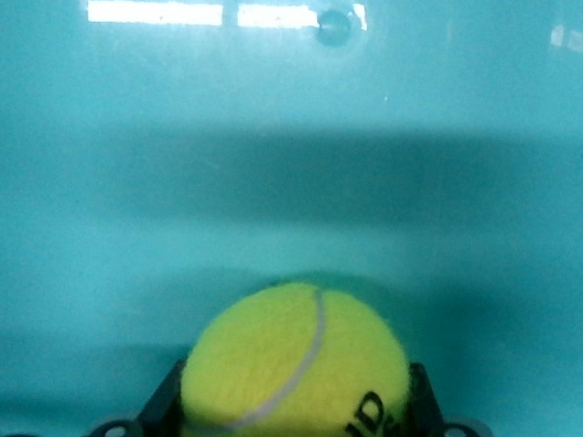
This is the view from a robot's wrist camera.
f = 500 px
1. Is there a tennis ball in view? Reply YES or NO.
YES.
